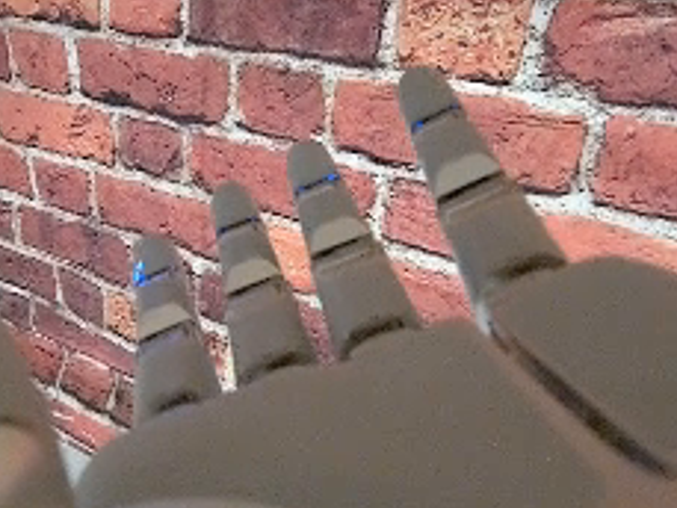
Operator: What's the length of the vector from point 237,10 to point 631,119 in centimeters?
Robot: 30.1
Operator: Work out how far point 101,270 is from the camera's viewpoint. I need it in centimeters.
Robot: 74.8
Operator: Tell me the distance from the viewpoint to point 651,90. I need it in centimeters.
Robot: 45.3
